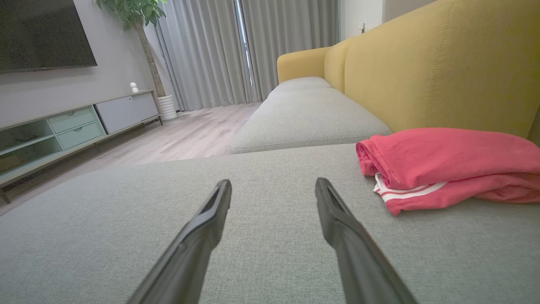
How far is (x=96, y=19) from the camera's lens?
2379mm

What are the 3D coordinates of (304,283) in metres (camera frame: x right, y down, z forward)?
(0.032, 0.106, 0.190)

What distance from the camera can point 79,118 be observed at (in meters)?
1.859

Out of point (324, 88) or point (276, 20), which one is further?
point (276, 20)

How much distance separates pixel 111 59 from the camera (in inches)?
101.21

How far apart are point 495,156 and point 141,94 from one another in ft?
10.452

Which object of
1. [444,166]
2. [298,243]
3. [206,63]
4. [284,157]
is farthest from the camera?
[206,63]

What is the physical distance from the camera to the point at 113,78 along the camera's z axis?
2594 millimetres

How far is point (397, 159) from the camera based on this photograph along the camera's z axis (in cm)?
28.5

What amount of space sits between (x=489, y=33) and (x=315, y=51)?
238.8 centimetres

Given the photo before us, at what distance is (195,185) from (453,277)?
35.6 centimetres

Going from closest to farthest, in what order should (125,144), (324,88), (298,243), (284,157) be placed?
1. (298,243)
2. (284,157)
3. (324,88)
4. (125,144)

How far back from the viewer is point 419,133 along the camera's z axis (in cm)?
30.1

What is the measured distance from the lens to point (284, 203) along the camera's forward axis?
0.941 ft

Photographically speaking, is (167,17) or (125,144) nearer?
(125,144)

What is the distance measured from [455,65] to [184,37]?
13.181 ft

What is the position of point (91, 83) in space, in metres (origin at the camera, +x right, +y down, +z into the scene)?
(-2.049, -0.974, 2.304)

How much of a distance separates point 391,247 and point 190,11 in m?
4.234

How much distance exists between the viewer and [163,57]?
3.601m

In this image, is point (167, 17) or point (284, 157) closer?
point (284, 157)

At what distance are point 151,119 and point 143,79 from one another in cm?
79.7

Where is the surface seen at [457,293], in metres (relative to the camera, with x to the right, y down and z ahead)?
(0.155, 0.104, 0.164)

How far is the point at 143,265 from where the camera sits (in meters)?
0.232
